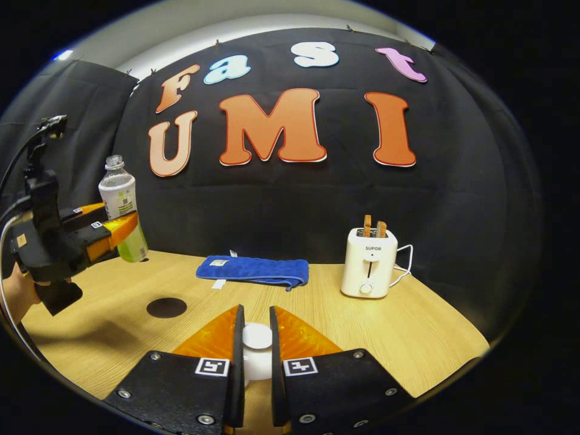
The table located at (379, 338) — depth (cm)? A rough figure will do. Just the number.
26
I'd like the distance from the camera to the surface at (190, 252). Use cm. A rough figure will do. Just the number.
72
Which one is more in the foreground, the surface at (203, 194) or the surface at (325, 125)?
surface at (325, 125)
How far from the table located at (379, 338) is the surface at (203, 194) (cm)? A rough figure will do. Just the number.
71
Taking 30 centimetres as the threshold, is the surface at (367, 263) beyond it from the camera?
Yes
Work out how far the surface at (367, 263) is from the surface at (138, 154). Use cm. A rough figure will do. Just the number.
99
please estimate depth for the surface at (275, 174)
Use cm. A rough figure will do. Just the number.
62
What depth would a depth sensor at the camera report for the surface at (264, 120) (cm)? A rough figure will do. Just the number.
58
